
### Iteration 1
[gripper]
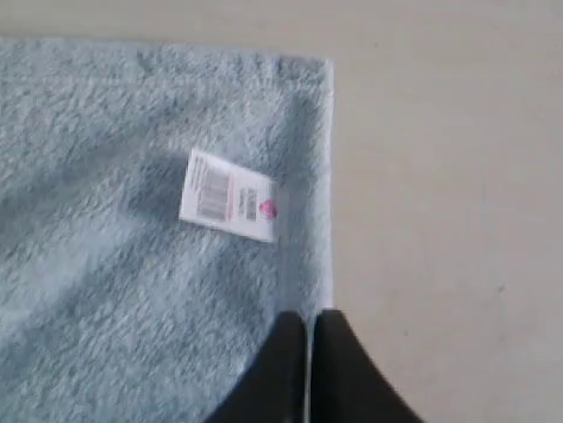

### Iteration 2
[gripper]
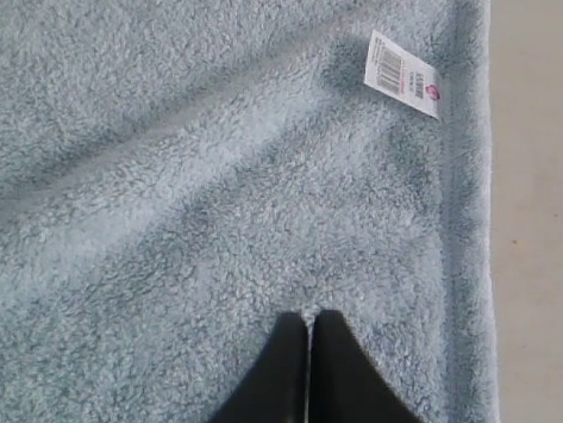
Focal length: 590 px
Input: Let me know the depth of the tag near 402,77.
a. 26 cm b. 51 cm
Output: a
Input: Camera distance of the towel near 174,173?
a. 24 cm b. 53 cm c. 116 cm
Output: a
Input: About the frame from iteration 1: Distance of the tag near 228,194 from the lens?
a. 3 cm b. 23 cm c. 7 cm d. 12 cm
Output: b
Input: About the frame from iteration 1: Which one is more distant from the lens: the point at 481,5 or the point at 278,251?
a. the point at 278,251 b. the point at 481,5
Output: b
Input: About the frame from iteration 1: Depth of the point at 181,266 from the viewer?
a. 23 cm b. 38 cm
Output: a
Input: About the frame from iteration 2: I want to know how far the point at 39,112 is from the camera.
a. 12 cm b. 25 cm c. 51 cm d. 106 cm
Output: b
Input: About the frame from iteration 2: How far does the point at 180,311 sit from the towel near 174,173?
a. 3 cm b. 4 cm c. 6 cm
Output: c
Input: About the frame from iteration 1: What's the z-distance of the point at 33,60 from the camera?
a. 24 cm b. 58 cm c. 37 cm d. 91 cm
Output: a
